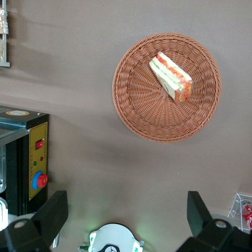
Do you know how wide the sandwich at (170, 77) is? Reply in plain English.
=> For the sandwich at (170, 77), the width is 6 cm.
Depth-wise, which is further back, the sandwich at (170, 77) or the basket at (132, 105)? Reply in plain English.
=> Between the sandwich at (170, 77) and the basket at (132, 105), the one lying at greater depth is the basket.
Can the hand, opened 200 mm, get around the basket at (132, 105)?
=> No
